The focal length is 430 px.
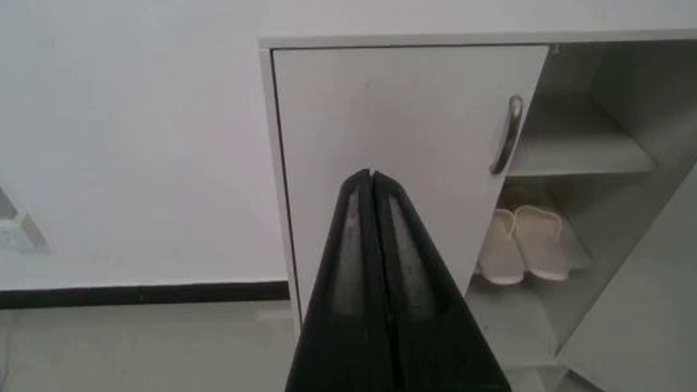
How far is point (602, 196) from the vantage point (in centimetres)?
76.9

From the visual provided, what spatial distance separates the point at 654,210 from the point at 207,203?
0.805m

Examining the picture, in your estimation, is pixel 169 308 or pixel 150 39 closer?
pixel 150 39

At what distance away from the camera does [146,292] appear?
42.77 inches

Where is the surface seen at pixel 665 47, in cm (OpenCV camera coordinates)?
(44.9, -21.2, 62.1)

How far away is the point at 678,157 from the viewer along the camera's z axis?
23.68 inches

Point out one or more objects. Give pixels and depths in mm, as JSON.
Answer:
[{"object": "white slippers", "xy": [527, 245], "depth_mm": 806}]

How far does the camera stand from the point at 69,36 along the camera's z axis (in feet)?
2.192

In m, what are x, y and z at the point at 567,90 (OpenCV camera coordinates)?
(0.402, -0.195, 0.799)

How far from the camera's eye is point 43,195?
872 mm

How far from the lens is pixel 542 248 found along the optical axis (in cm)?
80.3

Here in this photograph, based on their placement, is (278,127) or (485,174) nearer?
(278,127)

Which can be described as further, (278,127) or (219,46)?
(219,46)

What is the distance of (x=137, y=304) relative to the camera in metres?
1.114

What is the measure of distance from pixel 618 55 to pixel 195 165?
0.783 meters

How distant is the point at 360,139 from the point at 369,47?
0.099 metres

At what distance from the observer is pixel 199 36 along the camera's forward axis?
680mm

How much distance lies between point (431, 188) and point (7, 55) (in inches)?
27.96
